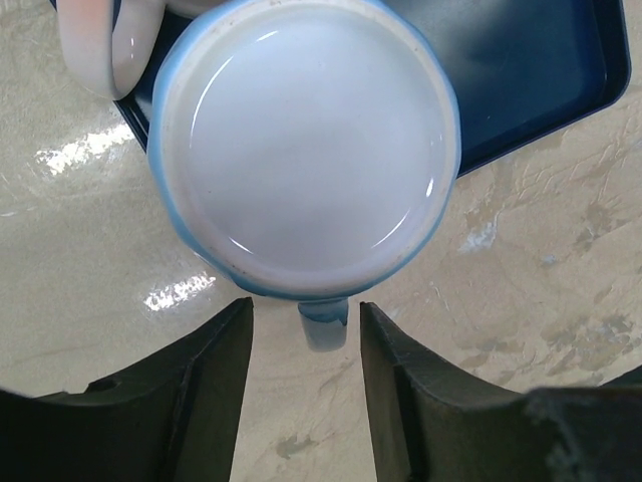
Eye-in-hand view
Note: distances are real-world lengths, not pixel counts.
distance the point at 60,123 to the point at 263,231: 12.5 cm
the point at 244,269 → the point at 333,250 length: 2.3 cm
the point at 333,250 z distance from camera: 9.9 cm
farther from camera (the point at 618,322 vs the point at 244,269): the point at 618,322
